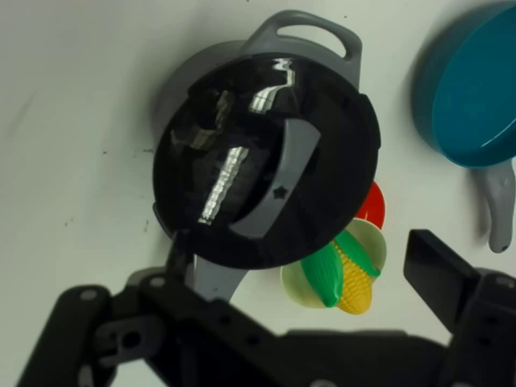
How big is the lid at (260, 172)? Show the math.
Real span ≈ 10.5 cm
Edge pixels: (215, 263), (315, 63)
Span in the image = √((315 - 215)² + (263 - 63)²) = 224 px
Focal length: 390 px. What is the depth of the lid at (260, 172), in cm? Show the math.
Depth = focal length · real span / span in the image = 390 · 10.5 / 224 = 18.3 cm
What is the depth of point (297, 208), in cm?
19.6
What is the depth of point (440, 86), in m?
0.256
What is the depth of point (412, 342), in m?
0.094
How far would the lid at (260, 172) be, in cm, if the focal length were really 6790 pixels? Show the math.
Depth = focal length · real span / span in the image = 6790 · 10.5 / 224 = 318.3 cm
